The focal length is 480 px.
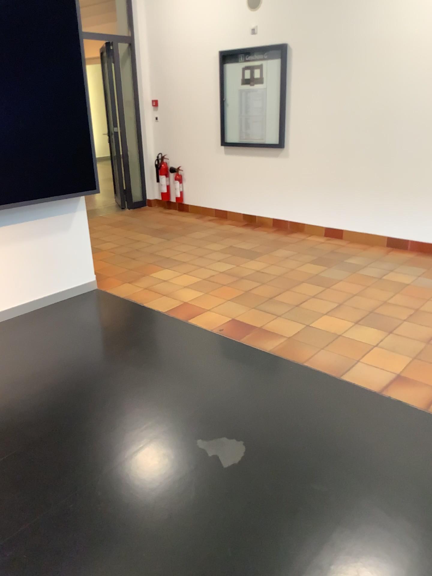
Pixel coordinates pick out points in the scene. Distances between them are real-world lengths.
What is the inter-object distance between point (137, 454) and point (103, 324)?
4.79ft

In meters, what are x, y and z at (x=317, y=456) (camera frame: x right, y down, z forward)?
(0.46, 0.79, 2.14)

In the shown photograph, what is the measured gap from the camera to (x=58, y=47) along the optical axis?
3.24 m

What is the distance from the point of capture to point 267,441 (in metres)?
2.25

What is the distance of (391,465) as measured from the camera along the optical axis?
2.08 meters

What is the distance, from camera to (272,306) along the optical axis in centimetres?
375

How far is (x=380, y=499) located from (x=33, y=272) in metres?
2.92

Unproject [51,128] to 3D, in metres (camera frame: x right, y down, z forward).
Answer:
(-1.14, -1.08, 3.33)

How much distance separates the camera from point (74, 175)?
11.7 feet

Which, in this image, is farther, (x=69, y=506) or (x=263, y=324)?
(x=263, y=324)

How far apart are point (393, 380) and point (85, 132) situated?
275 centimetres

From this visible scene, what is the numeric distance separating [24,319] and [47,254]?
0.54m

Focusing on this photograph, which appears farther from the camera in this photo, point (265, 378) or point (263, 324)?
point (263, 324)

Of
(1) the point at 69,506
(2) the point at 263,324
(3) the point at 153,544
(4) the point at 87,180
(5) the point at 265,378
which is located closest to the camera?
(3) the point at 153,544

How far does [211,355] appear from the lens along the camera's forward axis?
120 inches

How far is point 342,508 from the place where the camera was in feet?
6.13

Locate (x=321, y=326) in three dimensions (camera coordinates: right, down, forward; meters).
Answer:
(0.76, 0.32, 3.39)

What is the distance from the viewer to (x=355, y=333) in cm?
328

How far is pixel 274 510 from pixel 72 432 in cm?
106

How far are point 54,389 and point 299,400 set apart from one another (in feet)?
4.51

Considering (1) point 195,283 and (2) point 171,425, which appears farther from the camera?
(1) point 195,283

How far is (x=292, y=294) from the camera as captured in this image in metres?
3.96

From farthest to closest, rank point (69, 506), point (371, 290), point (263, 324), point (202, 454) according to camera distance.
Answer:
point (371, 290) > point (263, 324) > point (202, 454) > point (69, 506)
